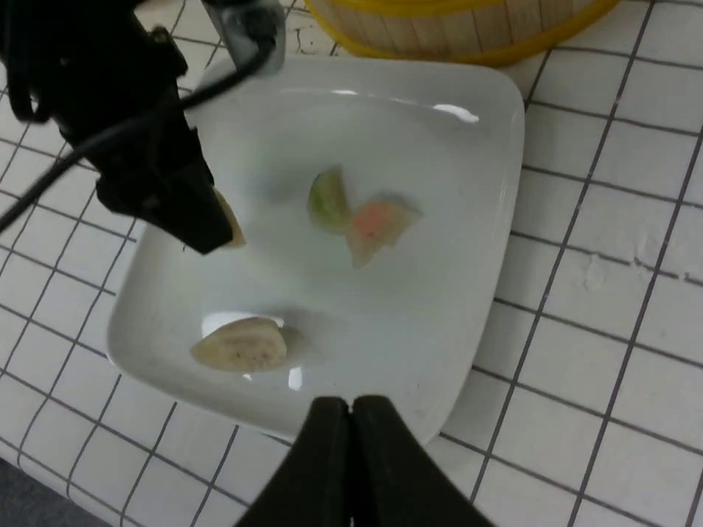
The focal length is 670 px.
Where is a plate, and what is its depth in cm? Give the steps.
Pixel: (406, 120)
Opposite edges: (261, 430), (384, 61)
Span in the image = √((384 - 261)² + (430 - 61)²) = 389 px
Physical span ≈ 24.0 cm
Distance = focal length × physical span / span in the image = 670 × 24.0 / 389 = 41.3 cm
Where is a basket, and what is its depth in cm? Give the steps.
Pixel: (481, 30)
Opposite edges: (326, 31), (578, 31)
Span in the image = 578 - 326 = 252 px
Physical span ≈ 15.9 cm
Distance = focal length × physical span / span in the image = 670 × 15.9 / 252 = 42.3 cm
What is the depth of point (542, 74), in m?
0.406
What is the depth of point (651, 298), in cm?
34.5
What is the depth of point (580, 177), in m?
0.379
